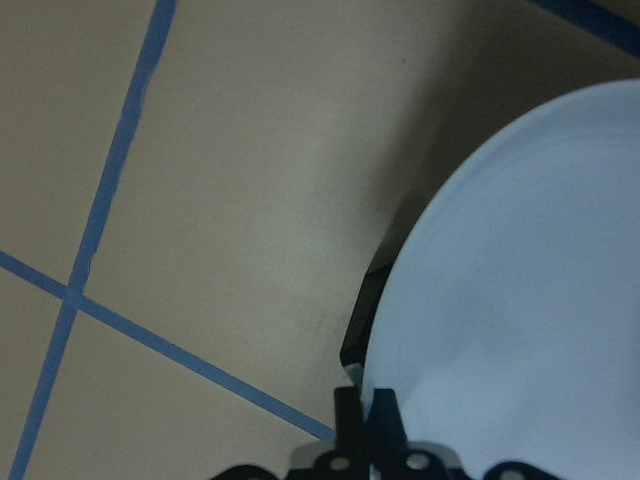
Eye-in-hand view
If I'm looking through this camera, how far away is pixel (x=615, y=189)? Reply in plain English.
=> From where the picture was taken, pixel (x=615, y=189) is about 18.0 centimeters away.
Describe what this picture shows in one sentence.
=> A robot gripper is at the edge of a large, pale, round object that partly covers a dark object on a tan surface marked with blue lines.
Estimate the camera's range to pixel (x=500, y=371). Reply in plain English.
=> Along the camera's viewing axis, pixel (x=500, y=371) is 19.8 centimeters out.
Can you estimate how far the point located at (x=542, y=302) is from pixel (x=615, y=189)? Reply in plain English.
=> A string stretched from pixel (x=615, y=189) to the point located at (x=542, y=302) would measure 4.9 centimeters.
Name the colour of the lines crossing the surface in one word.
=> Blue
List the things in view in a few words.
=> Pale round object, dark object, gripper, blue lines, tan surface
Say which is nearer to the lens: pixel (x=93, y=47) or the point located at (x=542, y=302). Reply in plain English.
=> Comparing pixel (x=93, y=47) and the point located at (x=542, y=302), the smaller distance from the camera belongs to the point located at (x=542, y=302).
